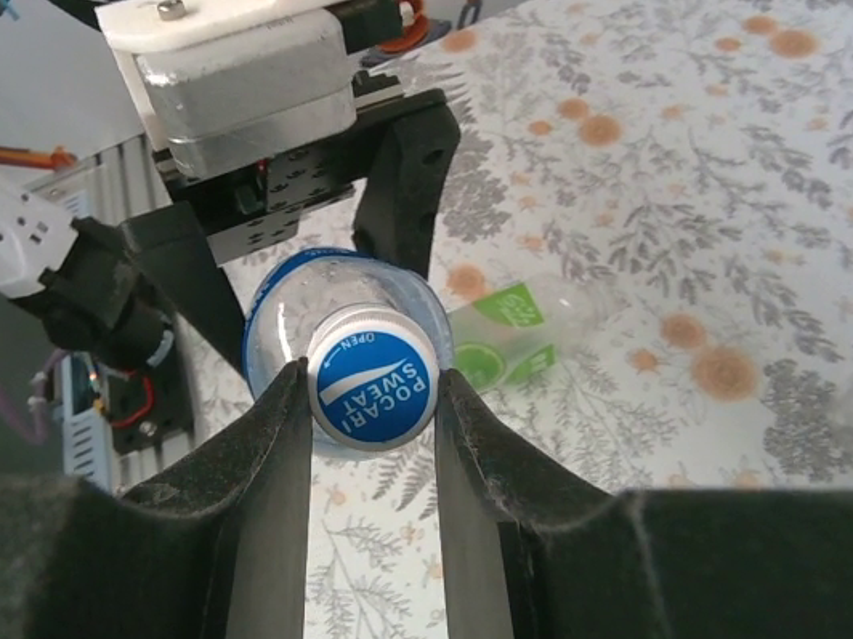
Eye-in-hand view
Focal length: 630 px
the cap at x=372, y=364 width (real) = 3 cm
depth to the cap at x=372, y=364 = 14 cm
